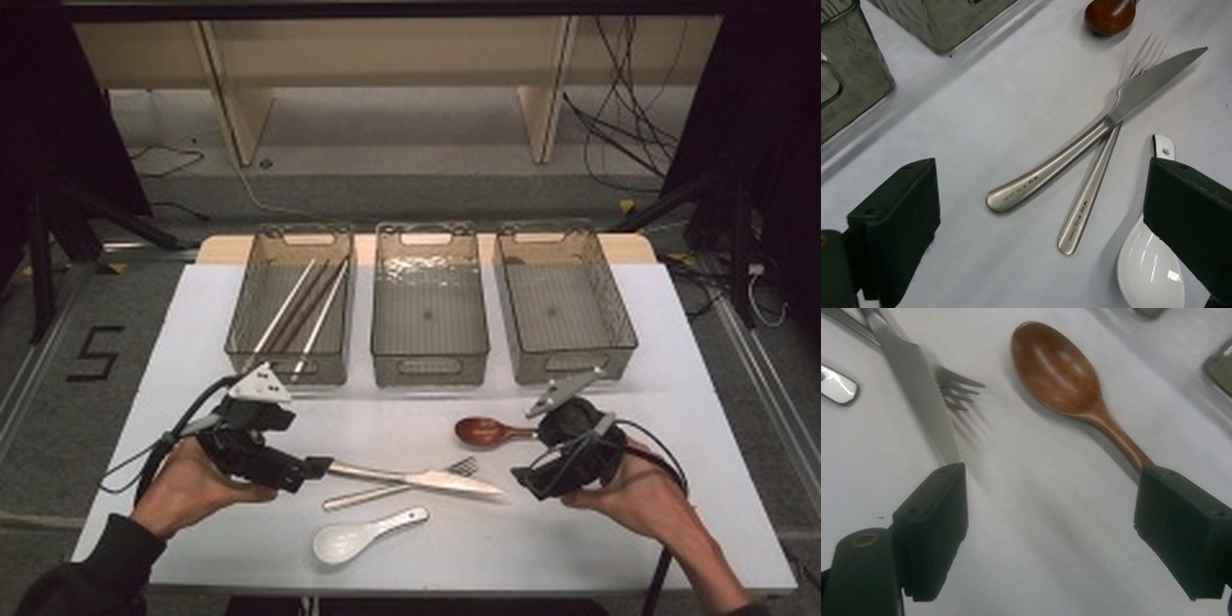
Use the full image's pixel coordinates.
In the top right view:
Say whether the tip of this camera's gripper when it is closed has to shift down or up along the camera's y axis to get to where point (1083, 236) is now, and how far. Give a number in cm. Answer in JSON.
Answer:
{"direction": "down", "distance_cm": 4.9}

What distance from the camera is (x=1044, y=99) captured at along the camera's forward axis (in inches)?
8.98

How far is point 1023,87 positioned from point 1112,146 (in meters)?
0.09

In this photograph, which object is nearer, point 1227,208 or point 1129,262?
point 1227,208

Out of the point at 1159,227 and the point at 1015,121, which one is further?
the point at 1015,121

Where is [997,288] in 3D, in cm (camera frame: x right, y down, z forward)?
(-1.8, 8.3, 17.2)

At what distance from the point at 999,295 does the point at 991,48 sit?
0.19m

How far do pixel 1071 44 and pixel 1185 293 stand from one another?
0.694ft

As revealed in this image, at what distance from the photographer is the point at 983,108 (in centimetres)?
21.8

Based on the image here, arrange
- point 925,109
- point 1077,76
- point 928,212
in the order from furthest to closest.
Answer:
point 1077,76, point 925,109, point 928,212

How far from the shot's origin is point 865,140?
197mm

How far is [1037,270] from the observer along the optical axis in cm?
17.9

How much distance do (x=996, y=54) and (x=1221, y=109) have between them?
0.661ft

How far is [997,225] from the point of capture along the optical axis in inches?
7.33

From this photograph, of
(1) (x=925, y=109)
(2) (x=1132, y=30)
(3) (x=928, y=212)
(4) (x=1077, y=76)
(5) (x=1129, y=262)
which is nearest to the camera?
(3) (x=928, y=212)

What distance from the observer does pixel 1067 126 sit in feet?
0.72

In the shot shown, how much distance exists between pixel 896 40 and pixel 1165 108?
23.6 centimetres

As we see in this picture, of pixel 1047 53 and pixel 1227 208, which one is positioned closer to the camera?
pixel 1227 208

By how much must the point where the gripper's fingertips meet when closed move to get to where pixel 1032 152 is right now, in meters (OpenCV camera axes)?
(-0.003, -0.009, 0.096)

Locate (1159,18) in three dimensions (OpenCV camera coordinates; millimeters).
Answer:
(133, -135, 279)

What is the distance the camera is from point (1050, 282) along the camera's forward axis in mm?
177

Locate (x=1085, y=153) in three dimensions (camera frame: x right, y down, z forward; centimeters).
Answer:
(4.4, 0.0, 21.4)

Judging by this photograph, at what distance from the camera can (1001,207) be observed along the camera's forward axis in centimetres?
18.8

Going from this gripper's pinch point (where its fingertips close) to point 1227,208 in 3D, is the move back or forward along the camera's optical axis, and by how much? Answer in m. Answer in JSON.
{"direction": "back", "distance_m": 0.046}

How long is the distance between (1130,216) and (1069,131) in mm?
77

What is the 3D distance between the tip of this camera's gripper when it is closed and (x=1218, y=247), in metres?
0.06

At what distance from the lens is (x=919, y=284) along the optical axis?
0.548 feet
